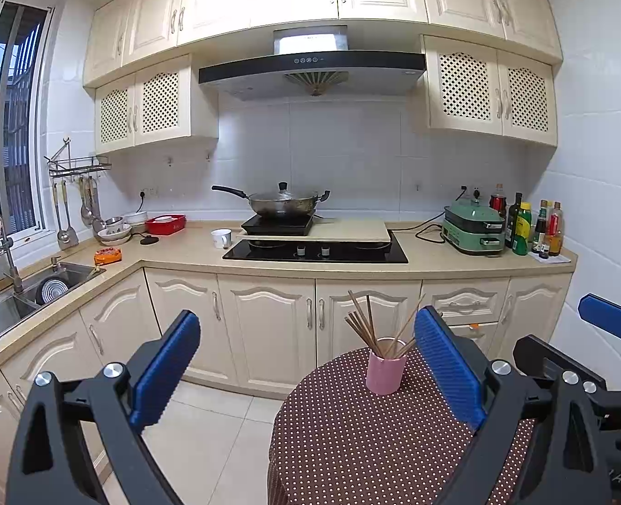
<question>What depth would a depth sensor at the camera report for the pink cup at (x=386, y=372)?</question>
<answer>0.530 meters.</answer>
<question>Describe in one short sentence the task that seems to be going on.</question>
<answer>The robot seems to be handling the sticks in the pink cup.</answer>
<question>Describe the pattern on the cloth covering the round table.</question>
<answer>small white dots on brown</answer>
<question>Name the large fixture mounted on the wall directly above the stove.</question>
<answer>a range hood</answer>
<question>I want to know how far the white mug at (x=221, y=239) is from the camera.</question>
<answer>1.228 meters.</answer>
